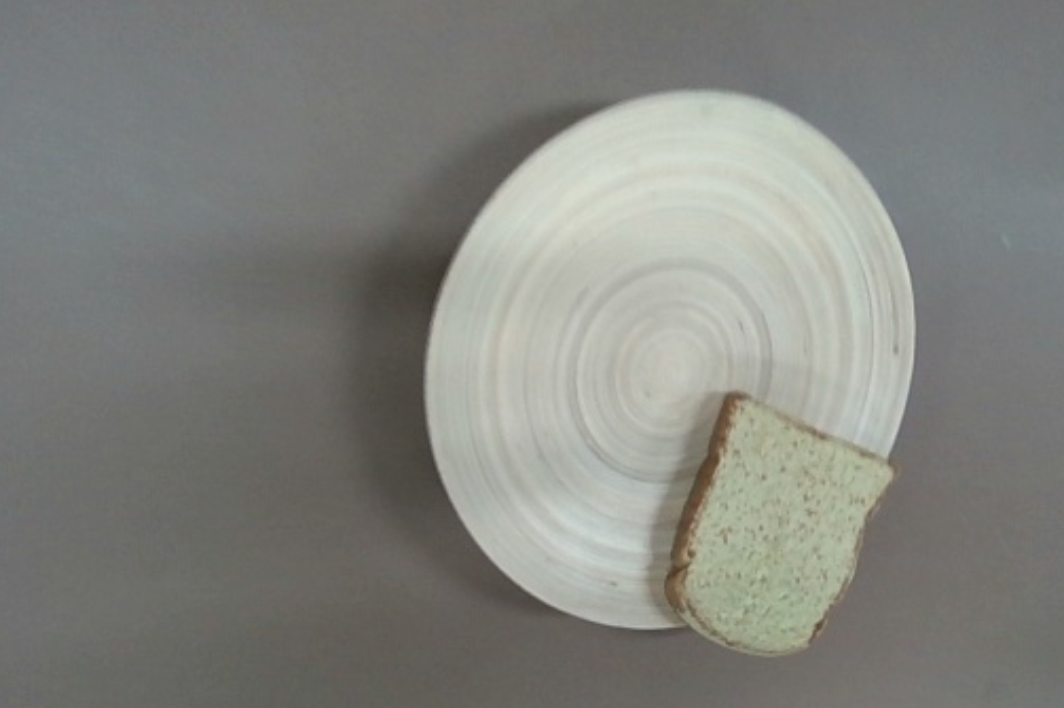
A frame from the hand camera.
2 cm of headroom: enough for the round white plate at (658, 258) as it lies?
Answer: No.
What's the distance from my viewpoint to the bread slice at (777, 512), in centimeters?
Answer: Approx. 49.6 cm.
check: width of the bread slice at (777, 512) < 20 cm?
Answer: Yes.
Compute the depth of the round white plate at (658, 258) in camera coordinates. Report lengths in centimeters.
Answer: Approx. 45.7 cm.
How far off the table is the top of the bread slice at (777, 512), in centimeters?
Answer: Approx. 6.2 cm.
